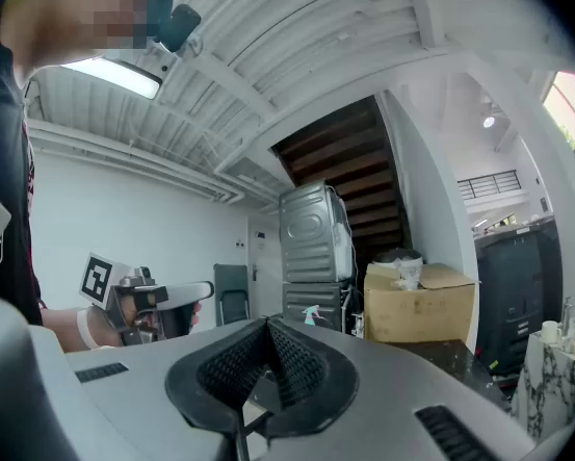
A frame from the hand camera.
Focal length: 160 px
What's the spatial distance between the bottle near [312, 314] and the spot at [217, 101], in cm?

201

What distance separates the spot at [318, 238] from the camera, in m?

1.21

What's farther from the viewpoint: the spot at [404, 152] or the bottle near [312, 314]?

spot at [404, 152]

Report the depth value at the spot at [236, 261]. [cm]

261

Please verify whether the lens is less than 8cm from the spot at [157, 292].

no

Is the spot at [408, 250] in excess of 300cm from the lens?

no

